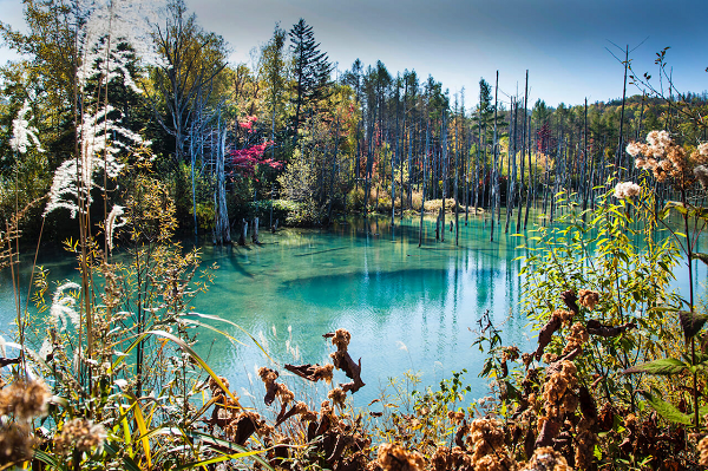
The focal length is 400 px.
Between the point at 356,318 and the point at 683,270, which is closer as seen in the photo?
the point at 356,318

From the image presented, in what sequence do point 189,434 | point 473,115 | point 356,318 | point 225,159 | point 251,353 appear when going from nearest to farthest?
point 189,434, point 251,353, point 356,318, point 225,159, point 473,115

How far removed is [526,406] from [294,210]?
20.4m

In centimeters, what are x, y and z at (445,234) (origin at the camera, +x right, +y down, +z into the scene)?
(434, -6, 1920)

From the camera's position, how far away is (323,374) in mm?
1384

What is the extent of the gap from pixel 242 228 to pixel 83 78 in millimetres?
16883

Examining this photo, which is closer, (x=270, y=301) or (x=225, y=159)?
(x=270, y=301)

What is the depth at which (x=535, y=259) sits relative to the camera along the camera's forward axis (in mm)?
2682

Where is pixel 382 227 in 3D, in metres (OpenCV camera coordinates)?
(1.55, -0.44, 21.70)

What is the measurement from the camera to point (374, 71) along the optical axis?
43.2 meters

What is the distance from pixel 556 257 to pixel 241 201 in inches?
746

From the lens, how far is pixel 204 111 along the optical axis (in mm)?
19406

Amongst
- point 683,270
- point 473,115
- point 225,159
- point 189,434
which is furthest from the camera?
point 473,115

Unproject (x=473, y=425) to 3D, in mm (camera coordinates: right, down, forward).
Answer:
(305, 484, 1030)

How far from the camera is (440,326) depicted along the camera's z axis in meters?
7.44

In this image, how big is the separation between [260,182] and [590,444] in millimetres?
22589

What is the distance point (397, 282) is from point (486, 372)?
8893 millimetres

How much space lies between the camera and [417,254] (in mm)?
14406

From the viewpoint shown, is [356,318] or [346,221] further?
[346,221]

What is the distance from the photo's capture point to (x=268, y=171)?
2384 centimetres

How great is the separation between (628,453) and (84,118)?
2227 mm

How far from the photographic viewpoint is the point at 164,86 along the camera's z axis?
18266mm

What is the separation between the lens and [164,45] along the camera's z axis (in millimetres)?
16641
